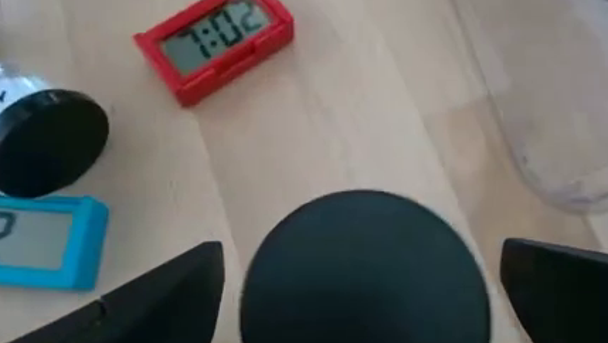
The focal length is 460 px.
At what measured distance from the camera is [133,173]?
198 millimetres

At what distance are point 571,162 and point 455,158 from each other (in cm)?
5.0

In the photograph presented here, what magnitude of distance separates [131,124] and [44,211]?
50 millimetres

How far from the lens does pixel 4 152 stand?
162 millimetres

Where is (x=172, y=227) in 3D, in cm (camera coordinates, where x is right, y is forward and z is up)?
(-5.4, 19.0, -2.3)

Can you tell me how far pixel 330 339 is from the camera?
8.1 centimetres

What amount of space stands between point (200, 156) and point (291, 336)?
0.427 feet

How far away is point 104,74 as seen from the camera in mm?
214

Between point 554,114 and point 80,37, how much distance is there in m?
0.220

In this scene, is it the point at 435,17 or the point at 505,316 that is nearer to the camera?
the point at 505,316

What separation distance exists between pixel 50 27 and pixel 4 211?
0.093 m

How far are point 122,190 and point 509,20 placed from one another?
0.632 feet

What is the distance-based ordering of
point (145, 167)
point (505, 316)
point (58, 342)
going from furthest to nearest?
point (145, 167), point (505, 316), point (58, 342)

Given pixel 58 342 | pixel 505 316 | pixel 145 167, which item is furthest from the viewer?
pixel 145 167

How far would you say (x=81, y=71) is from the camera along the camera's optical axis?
0.215 m

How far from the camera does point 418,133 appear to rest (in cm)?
19.9

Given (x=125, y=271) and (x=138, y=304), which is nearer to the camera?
(x=138, y=304)

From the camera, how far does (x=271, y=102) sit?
207mm

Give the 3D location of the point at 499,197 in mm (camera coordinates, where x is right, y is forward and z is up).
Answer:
(82, 189, -11)

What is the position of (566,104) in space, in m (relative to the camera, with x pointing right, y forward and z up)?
(0.118, 0.201, 0.030)

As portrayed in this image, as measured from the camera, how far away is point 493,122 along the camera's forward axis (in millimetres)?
200

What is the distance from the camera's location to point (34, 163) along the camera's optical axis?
172 millimetres

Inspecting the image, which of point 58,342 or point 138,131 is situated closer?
point 58,342
